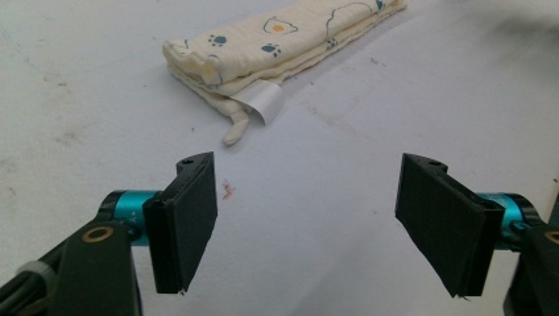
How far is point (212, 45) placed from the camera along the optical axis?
0.731 ft

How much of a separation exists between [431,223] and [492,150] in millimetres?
175

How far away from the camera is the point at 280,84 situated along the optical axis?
23.3cm

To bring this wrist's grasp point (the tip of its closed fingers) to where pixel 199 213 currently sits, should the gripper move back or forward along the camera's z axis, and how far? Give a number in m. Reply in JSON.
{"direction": "back", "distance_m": 0.029}

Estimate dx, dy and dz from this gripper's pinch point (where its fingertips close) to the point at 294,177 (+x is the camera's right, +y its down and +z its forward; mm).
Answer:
(0, 4, 66)

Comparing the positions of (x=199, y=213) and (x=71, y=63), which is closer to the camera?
(x=199, y=213)

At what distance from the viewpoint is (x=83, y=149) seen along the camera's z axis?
6.90 inches

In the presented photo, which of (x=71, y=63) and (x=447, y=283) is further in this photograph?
(x=71, y=63)

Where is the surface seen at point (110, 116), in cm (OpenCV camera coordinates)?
(-11.5, -2.8, 19.4)

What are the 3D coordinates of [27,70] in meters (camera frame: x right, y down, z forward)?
(-0.189, -0.066, 0.213)

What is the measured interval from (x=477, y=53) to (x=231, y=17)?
261mm

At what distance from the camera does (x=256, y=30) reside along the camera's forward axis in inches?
9.55

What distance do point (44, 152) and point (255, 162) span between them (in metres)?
0.127

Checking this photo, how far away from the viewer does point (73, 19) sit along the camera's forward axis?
26.1 cm

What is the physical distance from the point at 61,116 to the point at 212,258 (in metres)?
0.144

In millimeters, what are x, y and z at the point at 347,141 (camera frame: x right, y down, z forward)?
(48, -12, 203)

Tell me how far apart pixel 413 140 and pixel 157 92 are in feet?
0.633

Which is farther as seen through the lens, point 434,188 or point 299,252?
point 299,252

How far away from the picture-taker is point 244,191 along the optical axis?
169mm

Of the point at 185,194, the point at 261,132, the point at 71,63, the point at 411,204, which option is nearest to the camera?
the point at 185,194

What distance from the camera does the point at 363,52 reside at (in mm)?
277

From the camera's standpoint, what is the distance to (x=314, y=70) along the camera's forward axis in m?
0.250

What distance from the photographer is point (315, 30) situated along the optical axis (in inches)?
9.56

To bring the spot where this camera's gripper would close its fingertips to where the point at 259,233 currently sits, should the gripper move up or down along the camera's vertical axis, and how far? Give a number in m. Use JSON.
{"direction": "down", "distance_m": 0.033}

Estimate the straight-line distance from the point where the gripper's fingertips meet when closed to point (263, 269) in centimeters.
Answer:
6.0

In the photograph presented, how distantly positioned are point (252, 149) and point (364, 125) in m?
0.087

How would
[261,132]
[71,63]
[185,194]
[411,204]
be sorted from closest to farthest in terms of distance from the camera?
1. [185,194]
2. [411,204]
3. [261,132]
4. [71,63]
